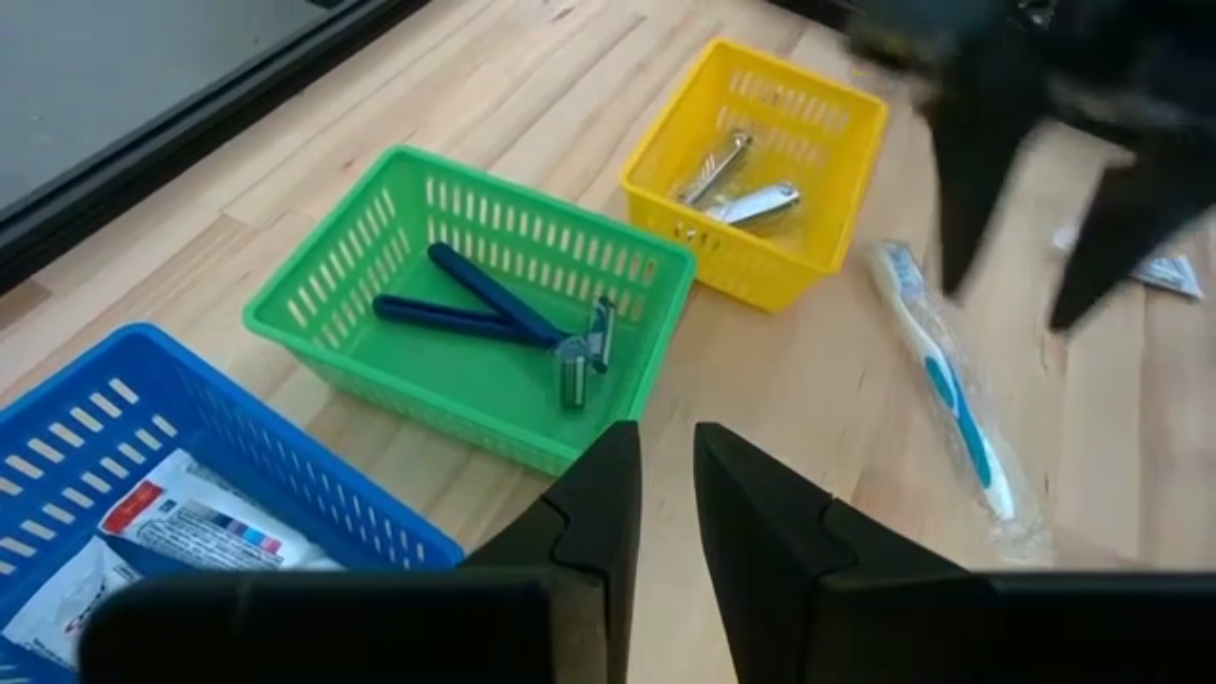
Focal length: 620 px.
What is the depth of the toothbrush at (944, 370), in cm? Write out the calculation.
Actual size ≈ 16.2 cm
Edge pixels: (881, 245), (1016, 514)
Size in pixels = sqrt((1016 - 881)^2 + (514 - 245)^2) = 301 px
Depth = focal length * actual size / size in pixels = 620 * 16.2 / 301 = 33.4 cm
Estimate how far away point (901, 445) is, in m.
0.30
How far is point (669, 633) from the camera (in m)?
0.24
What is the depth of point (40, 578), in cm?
21.7
